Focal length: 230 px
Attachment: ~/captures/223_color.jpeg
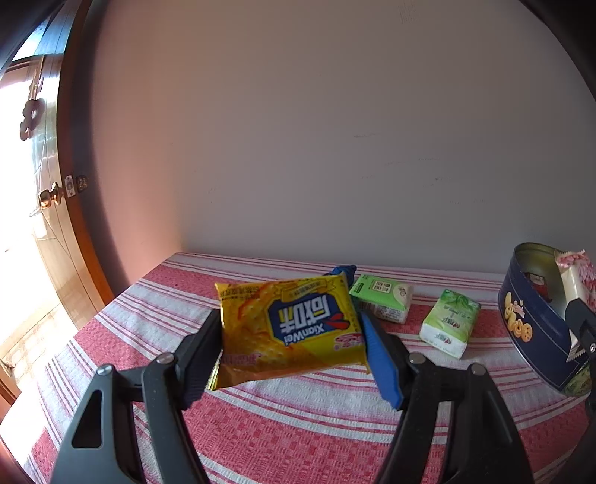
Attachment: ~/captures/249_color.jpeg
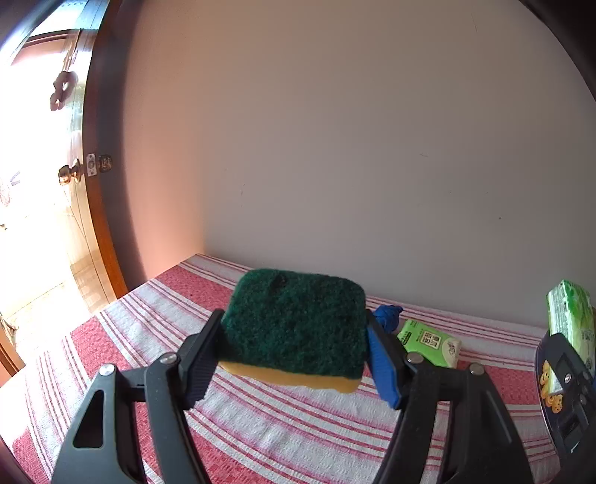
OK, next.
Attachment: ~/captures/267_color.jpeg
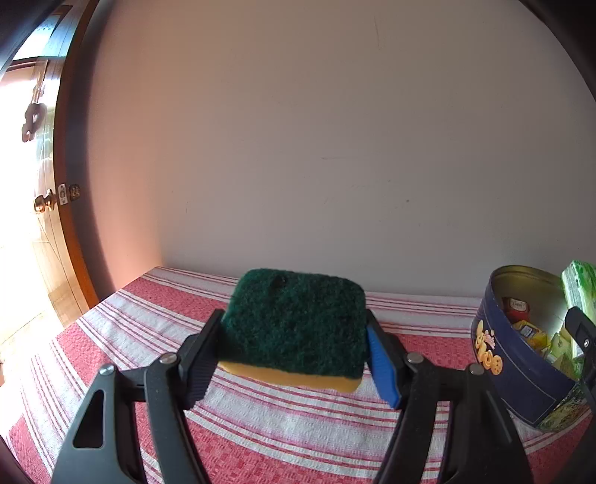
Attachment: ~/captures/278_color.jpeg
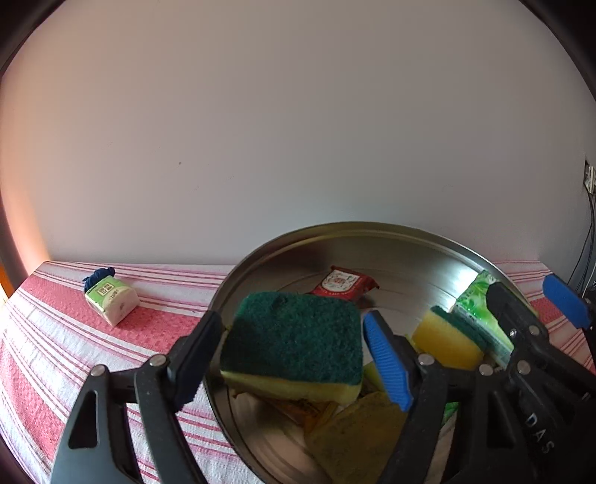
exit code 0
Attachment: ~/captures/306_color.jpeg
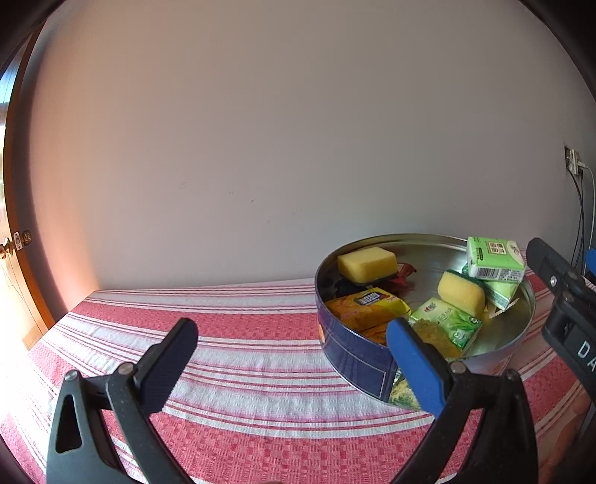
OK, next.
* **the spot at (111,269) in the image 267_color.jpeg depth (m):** 0.57
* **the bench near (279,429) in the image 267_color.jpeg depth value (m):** 0.14
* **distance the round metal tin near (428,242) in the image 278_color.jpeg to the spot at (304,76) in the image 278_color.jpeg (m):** 0.22
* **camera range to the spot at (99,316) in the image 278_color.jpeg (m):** 0.20
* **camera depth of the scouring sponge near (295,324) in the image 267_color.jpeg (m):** 0.10
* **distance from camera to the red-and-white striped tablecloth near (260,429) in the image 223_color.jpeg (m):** 0.13
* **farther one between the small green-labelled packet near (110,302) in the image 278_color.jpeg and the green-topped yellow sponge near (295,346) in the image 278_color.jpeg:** small green-labelled packet
